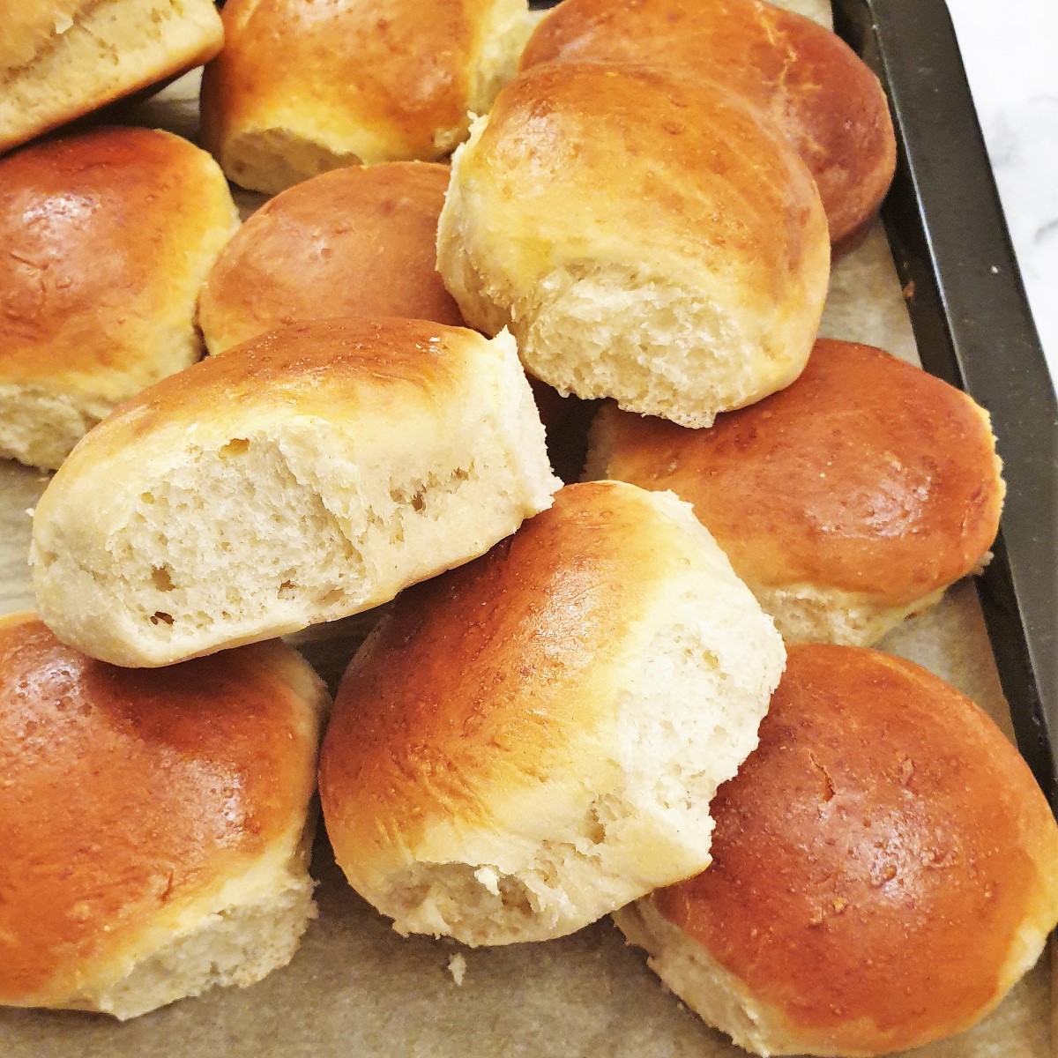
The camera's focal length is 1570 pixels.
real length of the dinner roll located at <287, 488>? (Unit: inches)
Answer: Around 3.5 inches.
